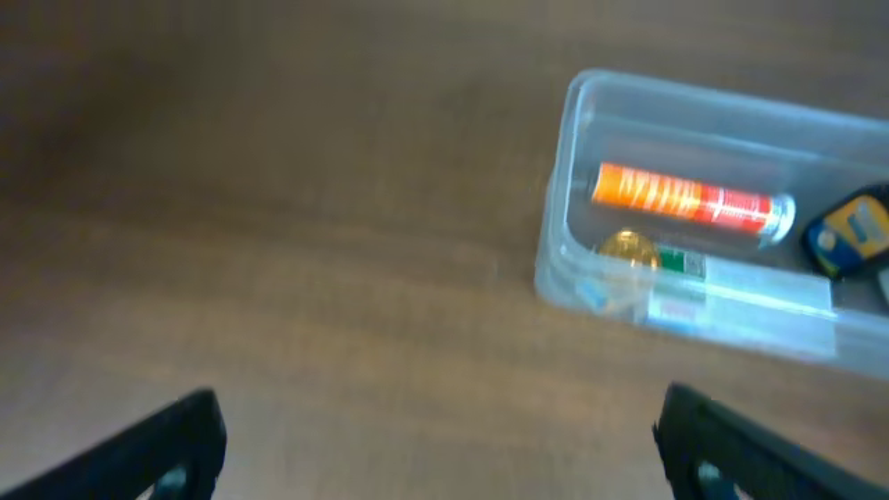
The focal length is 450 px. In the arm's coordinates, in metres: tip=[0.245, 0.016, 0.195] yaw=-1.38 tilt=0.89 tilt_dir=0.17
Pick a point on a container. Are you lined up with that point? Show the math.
Container: pixel (727, 139)
Spot straight below the gripper: (434, 442)
Offset right in the picture ~ 0.190 m
Offset up in the picture ~ 0.185 m
Picture right, in the arm's axes = (cos(yaw), sin(yaw)) = (cos(-1.38), sin(-1.38)) = (0.190, -0.982)
Picture up, in the arm's axes = (-sin(yaw), cos(yaw)) = (0.982, 0.190)
Move = offset right * picture right + offset up * picture up = 0.190 * (0.190, -0.982) + 0.185 * (0.982, 0.190) = (0.218, -0.151) m
New position = tip + move = (0.245, 0.016) + (0.218, -0.151) = (0.463, -0.135) m
Length of the move = sqrt(0.218**2 + (-0.151)**2) = 0.265 m
Lined up (within 0.02 m)? 0.265 >= 0.02, so no
